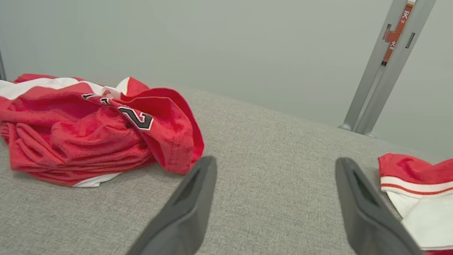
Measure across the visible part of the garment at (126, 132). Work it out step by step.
Physical size ≈ 18.2 cm
Opposite edges: (0, 128), (201, 135)
Apparent size = √((201 - 0)² + (135 - 128)²) = 201 px
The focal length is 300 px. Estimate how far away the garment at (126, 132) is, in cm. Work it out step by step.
Depth = focal length · physical size / apparent size = 300 · 18.2 / 201 = 27.2 cm
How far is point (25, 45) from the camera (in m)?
0.779
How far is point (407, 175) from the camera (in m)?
0.322
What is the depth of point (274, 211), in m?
0.266
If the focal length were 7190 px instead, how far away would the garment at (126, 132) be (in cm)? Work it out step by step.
Depth = focal length · physical size / apparent size = 7190 · 18.2 / 201 = 651.0 cm
